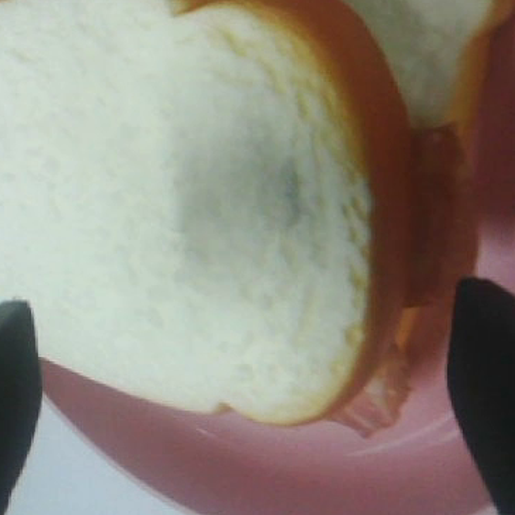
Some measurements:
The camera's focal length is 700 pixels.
How long is a straight line from the fingertips to the sandwich? Answer in cm. A rough figure will do.
Answer: About 4 centimeters straight-line.
